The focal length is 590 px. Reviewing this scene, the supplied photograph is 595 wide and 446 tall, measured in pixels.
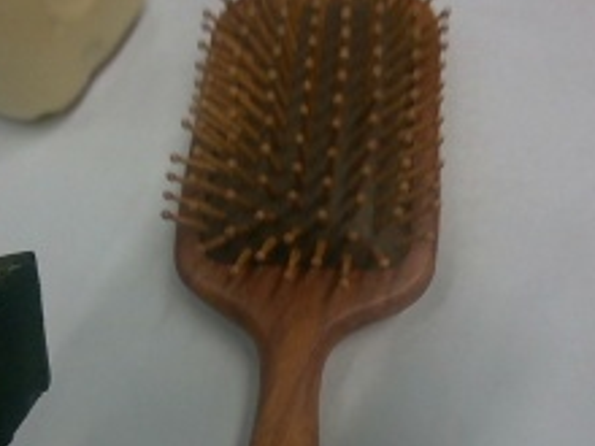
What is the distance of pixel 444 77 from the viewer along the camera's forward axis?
0.22 metres

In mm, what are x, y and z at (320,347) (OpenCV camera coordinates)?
(6, 36, 169)

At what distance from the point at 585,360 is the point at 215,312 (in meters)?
0.12

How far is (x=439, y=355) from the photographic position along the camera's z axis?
0.18 meters

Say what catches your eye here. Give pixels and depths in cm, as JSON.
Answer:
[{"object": "hairbrush", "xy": [306, 201], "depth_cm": 17.4}]

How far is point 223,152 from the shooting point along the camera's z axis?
181 millimetres

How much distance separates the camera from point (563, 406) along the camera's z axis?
0.563ft

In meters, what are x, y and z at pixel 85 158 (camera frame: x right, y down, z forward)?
(-0.081, -0.025, 0.222)

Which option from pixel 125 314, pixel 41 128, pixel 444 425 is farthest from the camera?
pixel 41 128

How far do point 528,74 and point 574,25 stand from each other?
29 mm

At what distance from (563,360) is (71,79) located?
0.20 meters

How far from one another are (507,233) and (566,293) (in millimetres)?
26

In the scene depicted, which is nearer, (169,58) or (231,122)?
(231,122)

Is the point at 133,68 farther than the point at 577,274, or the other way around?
the point at 133,68

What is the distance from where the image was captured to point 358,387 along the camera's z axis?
17.9cm

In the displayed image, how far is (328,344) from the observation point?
170 millimetres

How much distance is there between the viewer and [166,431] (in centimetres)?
17.8

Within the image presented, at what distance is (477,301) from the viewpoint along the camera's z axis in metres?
0.19
